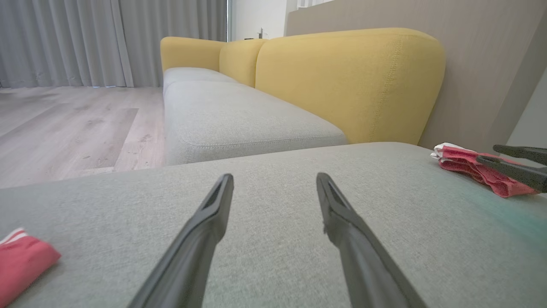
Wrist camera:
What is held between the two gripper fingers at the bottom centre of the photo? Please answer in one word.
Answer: Nothing
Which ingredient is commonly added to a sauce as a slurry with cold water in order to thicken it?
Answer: Cornstarch
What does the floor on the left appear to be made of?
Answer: Wood or wood-look planks
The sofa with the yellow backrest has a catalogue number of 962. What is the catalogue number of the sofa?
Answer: 962
If I'm looking through this camera, how far away is the yellow backrest @ (342, 81)? In centimeters, please. Return JSON.
Answer: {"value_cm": 78.5}
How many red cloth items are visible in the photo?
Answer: There are two red cloth items visible.
